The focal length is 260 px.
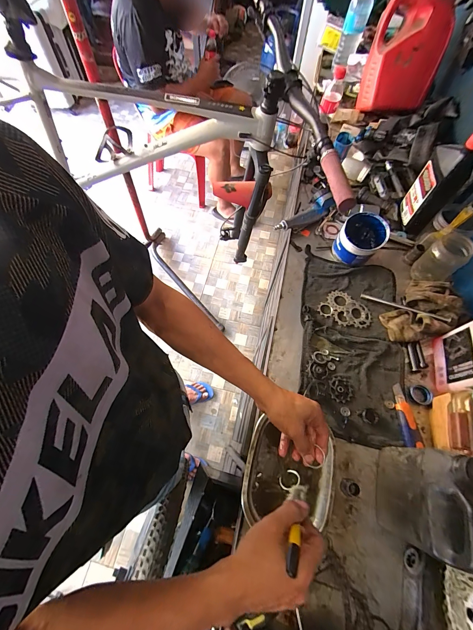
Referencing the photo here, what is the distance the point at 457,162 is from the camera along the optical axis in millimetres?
564

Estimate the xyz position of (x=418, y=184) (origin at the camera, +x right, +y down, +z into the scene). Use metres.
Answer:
(0.449, -0.329, 0.685)

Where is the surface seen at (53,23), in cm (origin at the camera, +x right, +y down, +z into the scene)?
(-128.4, -203.9, 173.6)

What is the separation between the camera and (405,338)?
1.974 ft

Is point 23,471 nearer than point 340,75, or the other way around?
point 23,471

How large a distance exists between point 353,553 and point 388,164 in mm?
914

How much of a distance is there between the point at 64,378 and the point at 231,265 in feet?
4.993

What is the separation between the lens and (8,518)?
160 mm

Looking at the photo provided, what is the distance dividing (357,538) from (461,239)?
0.627 metres

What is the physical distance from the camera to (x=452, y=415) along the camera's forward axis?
443 mm

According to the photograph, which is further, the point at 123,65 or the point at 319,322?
the point at 123,65

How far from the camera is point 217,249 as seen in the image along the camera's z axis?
171.1 cm

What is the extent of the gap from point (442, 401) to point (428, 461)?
0.181 meters

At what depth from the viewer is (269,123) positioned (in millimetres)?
666

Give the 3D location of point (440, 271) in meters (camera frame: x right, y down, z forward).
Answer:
(0.455, -0.101, 0.624)

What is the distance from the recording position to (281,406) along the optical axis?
1.371ft

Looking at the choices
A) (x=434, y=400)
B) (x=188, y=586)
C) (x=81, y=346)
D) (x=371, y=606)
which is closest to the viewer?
(x=81, y=346)

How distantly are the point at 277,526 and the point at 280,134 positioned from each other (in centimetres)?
238.6

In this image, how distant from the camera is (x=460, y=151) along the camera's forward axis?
0.558m

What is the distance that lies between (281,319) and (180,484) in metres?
0.555

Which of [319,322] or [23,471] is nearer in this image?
[23,471]

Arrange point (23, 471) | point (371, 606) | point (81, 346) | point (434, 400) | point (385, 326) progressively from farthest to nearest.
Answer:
point (385, 326), point (434, 400), point (371, 606), point (81, 346), point (23, 471)

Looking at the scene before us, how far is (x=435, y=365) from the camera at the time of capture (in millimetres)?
590
